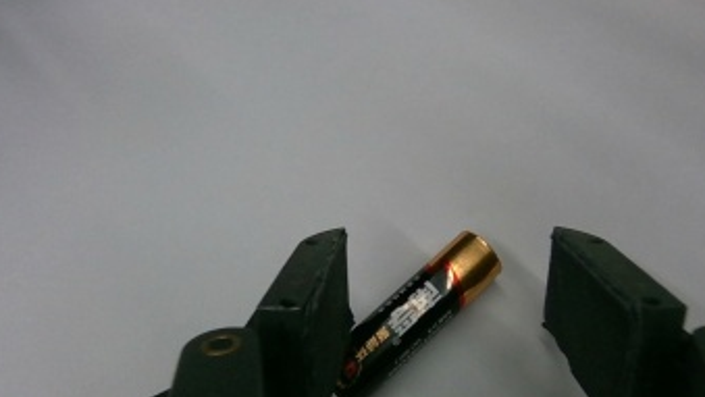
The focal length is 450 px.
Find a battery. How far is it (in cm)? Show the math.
Position in the image: (458, 273)
Opposite edges: (391, 297), (429, 338)
Size in the image = √((429 − 391)² + (338 − 297)²) = 56 px
True size ≈ 1.3 cm
Depth = focal length × true size / size in the image = 450 × 1.3 / 56 = 10.4 cm
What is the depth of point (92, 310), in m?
0.12
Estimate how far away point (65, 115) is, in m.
0.16
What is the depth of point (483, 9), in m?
0.17
